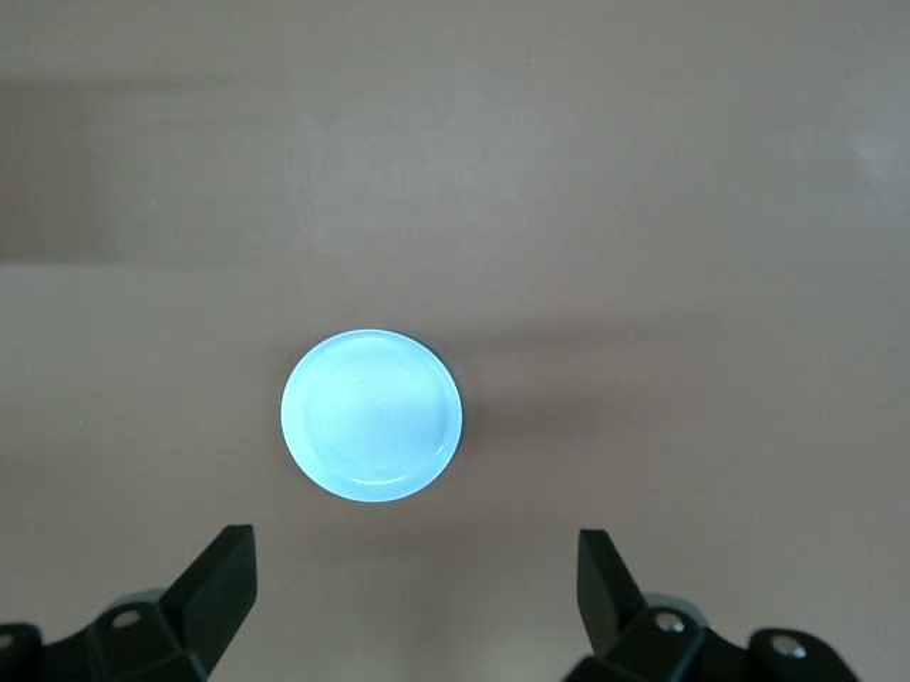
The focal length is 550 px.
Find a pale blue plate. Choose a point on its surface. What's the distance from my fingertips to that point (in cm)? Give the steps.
Where the fingertips would meet: at (422, 543), depth ≈ 16.4 cm
Pale blue plate: at (371, 404), depth ≈ 57.8 cm
Ahead = object depth - fingertip depth = 57.8 - 16.4 = 41.4 cm
Right of the fingertips ≈ -8.0 cm
Down from the fingertips ≈ 0.4 cm
Total distance = √(ahead² + right² + down²) = √(41.4² + (-8.0)² + 0.4²) = 42.2 cm
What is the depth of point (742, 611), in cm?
62.9
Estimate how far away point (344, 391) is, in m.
0.575
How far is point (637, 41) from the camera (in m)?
0.521
